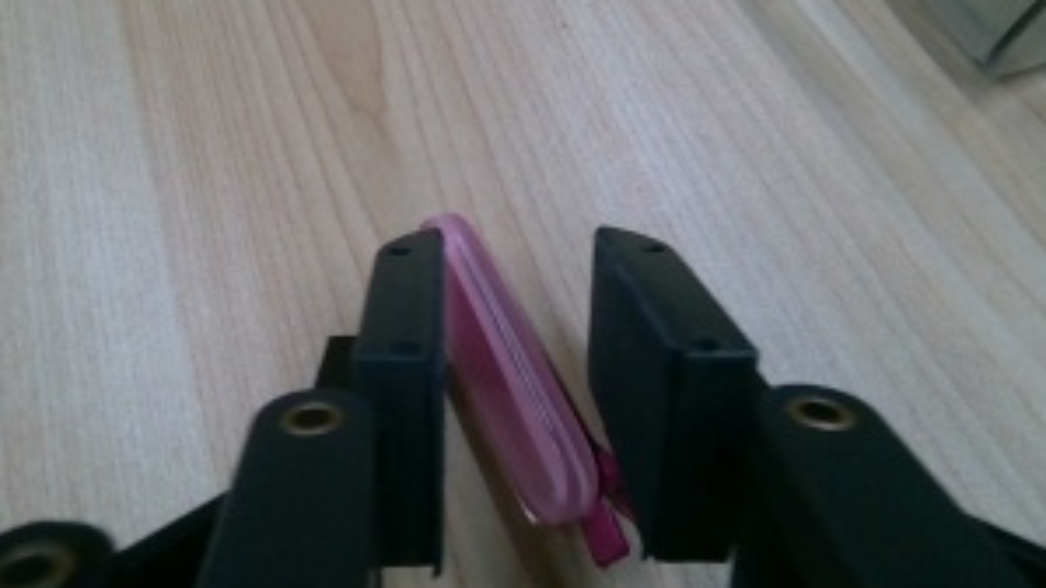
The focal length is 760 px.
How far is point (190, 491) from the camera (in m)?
0.105
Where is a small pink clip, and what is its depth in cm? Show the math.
Position in the image: (561, 470)
Edges: (476, 418), (551, 372)
Span in the image = sqrt((551 - 476)**2 + (418 - 372)**2) = 88 px
Physical span ~ 1.1 cm
Depth = focal length * physical span / span in the image = 760 * 1.1 / 88 = 9.5 cm
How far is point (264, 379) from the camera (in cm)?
11.2
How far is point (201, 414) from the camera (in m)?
0.110
